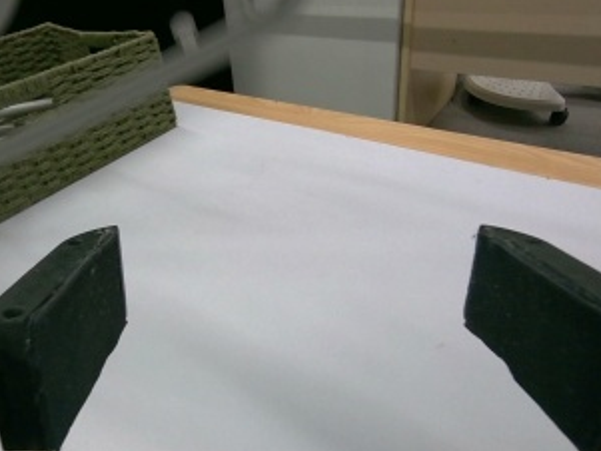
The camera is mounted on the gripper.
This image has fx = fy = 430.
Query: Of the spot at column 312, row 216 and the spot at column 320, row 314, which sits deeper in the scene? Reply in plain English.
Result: Of the pair the spot at column 312, row 216 and the spot at column 320, row 314, the one farther out is the spot at column 312, row 216.
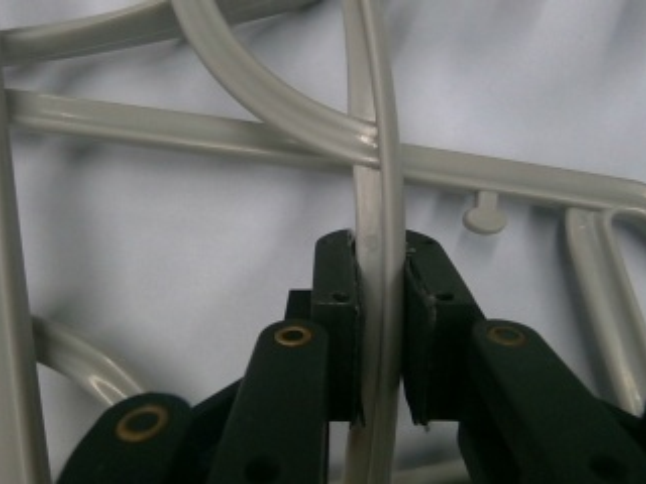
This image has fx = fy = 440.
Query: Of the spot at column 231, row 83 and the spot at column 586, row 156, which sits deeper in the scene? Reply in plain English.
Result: Of the pair the spot at column 231, row 83 and the spot at column 586, row 156, the one farther out is the spot at column 586, row 156.
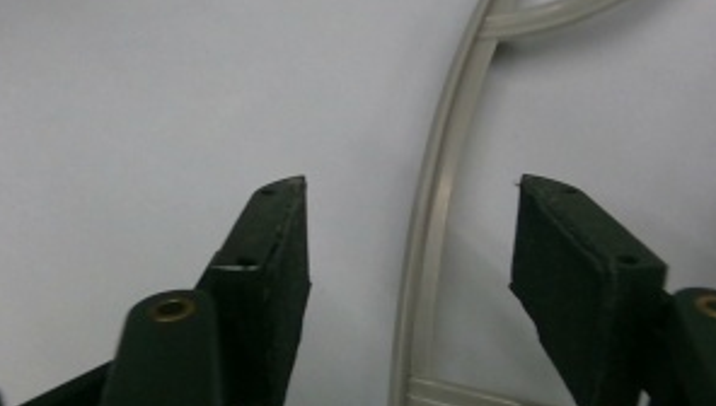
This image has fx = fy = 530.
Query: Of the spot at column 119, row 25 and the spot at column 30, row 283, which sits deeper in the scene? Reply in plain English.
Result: Of the pair the spot at column 119, row 25 and the spot at column 30, row 283, the one farther out is the spot at column 119, row 25.
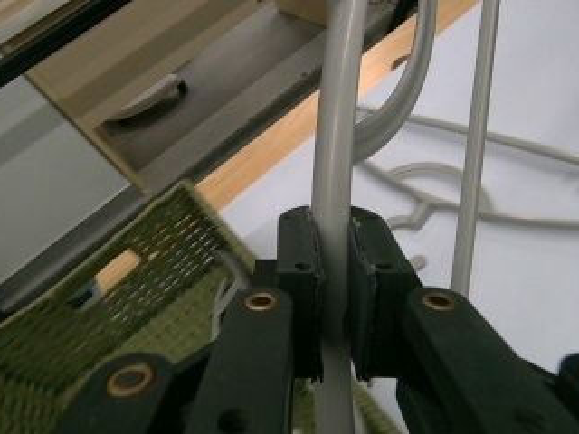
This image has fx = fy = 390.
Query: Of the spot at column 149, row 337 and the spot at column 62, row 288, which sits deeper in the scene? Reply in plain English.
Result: Of the pair the spot at column 149, row 337 and the spot at column 62, row 288, the one farther out is the spot at column 149, row 337.
